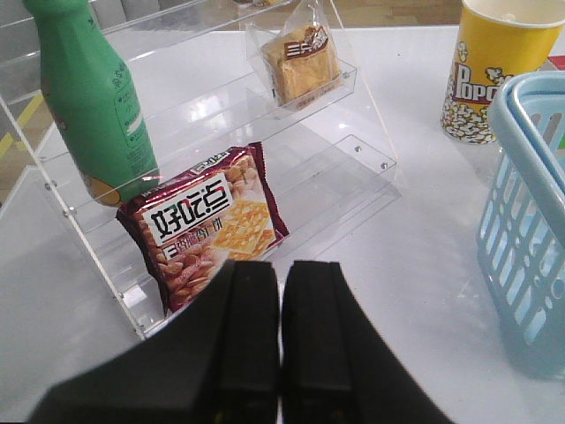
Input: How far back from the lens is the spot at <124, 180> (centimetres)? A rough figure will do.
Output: Looks like 37 cm.
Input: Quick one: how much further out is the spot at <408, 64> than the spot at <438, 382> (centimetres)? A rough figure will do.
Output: Just about 38 cm.
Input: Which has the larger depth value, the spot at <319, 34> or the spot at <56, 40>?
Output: Farther: the spot at <319, 34>
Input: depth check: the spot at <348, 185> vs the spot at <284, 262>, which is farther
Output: The farther one is the spot at <348, 185>.
